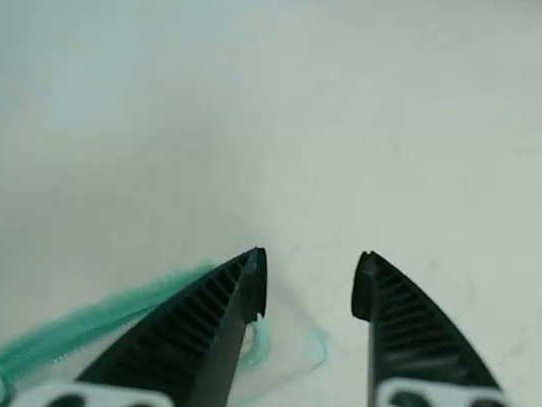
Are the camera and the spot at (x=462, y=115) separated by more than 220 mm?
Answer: Yes.
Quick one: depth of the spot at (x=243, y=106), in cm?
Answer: 34.1 cm.
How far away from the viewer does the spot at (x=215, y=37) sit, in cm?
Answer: 35.7 cm.
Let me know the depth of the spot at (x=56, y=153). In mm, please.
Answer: 356 mm.
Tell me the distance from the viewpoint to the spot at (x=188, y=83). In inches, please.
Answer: 13.8 in.
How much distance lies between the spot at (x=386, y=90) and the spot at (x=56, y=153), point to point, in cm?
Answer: 25.7 cm.
